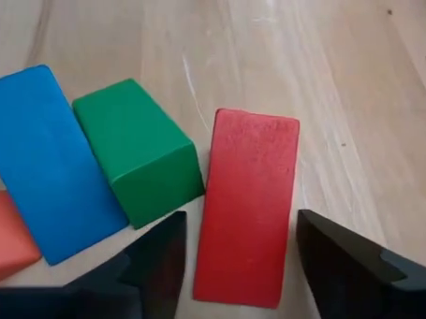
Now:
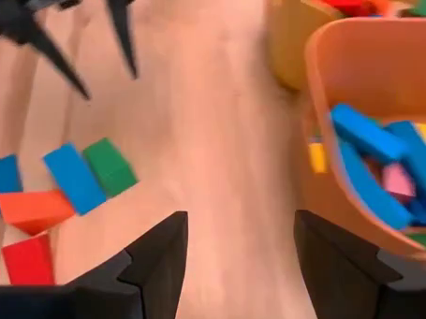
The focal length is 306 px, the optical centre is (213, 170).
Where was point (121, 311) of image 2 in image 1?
on the gripper
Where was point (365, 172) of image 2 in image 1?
out of view
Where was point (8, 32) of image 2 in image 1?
moved
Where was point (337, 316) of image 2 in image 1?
on the gripper
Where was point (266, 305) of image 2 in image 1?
out of view
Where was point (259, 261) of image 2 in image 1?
out of view
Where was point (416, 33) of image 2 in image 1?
out of view
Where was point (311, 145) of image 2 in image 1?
out of view
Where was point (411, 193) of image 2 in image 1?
out of view
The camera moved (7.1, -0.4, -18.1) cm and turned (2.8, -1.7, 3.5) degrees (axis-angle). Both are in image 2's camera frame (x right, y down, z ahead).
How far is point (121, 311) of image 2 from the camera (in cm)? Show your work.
In image 1: it moves with the camera, so can't triangulate
Depth: about 5.1 cm
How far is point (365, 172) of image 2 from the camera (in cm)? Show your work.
In image 1: out of view, so can't triangulate
Depth: about 27.7 cm
